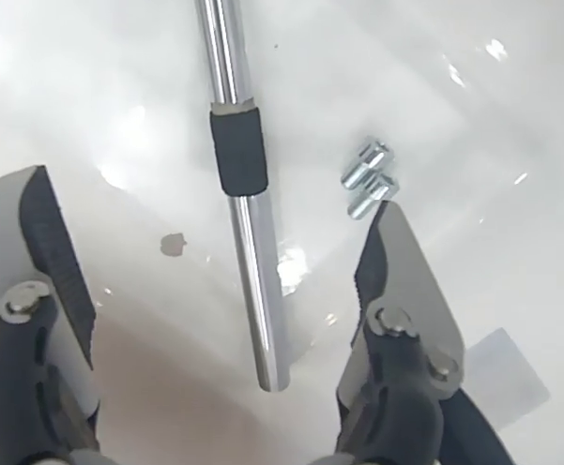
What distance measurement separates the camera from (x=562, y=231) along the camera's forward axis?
8.13 inches

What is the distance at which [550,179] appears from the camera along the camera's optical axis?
197mm

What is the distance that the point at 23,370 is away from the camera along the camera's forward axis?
0.240ft

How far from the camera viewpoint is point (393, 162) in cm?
19.0

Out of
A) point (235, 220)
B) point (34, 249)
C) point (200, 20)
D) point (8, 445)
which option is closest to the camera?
point (8, 445)

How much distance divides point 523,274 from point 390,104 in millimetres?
97

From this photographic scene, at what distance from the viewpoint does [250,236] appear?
7.68 inches

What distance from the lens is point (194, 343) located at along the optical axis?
0.756 feet

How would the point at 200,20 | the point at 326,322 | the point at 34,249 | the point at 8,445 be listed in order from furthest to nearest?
the point at 326,322
the point at 200,20
the point at 34,249
the point at 8,445

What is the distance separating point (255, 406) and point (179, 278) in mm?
82

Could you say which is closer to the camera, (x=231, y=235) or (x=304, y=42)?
(x=304, y=42)

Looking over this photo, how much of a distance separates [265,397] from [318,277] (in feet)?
0.250

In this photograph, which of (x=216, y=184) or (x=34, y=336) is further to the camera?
(x=216, y=184)

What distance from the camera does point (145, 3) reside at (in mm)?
158

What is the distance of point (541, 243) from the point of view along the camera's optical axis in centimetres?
20.8

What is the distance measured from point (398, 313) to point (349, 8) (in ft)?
0.384

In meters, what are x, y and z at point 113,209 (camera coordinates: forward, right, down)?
(0.196, -0.076, -0.010)

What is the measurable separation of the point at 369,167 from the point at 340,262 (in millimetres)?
46

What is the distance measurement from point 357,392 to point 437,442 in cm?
1.8

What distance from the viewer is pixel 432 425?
0.267 feet

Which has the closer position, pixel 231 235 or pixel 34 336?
pixel 34 336

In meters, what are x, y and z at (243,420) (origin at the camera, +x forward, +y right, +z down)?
(0.237, -0.020, 0.097)

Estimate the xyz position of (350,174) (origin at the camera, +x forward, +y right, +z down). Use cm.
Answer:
(19.0, 2.7, -2.4)
